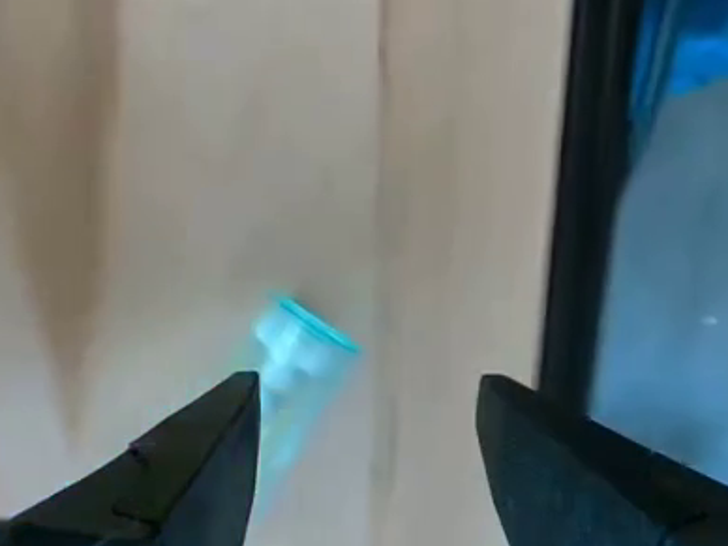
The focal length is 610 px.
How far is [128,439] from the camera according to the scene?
5.21 inches

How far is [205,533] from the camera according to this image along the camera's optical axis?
69 millimetres

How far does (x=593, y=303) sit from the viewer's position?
179 mm

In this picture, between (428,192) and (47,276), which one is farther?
(428,192)

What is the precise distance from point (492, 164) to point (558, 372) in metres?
0.07

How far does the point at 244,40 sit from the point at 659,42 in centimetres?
11.0

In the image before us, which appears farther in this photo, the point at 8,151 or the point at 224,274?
the point at 224,274

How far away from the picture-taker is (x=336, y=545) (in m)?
0.16

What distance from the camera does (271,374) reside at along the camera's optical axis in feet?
0.46

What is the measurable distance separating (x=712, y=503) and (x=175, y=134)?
0.11 meters

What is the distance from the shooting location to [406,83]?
140mm

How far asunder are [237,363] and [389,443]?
49mm

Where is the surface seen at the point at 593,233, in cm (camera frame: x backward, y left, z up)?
(-17.3, -6.3, 1.1)

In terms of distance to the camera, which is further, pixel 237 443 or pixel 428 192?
pixel 428 192

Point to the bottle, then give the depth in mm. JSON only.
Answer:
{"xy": [291, 361], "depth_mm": 143}

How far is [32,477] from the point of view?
0.411 ft

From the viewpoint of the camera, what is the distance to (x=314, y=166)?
136 mm

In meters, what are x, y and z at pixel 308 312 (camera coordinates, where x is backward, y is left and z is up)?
(-0.142, 0.013, -0.009)
